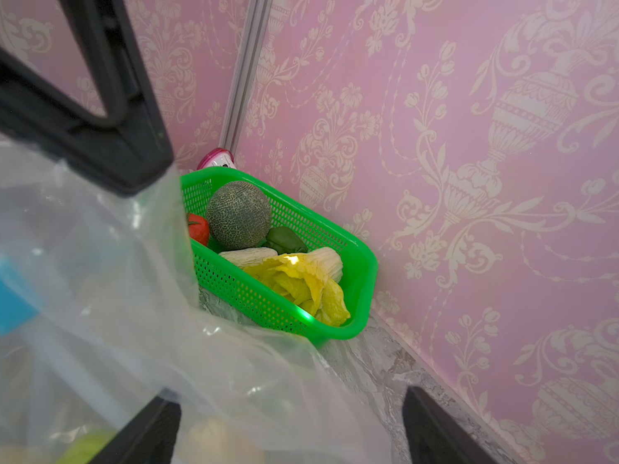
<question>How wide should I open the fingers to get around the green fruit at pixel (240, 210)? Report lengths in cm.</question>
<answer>approximately 11.2 centimeters</answer>
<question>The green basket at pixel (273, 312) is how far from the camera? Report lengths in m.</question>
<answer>approximately 0.392 meters</answer>
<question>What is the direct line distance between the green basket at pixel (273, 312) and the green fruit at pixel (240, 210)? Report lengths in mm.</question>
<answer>approximately 172 millimeters</answer>
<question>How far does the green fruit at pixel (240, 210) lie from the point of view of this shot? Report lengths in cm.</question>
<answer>approximately 46.7 centimeters</answer>
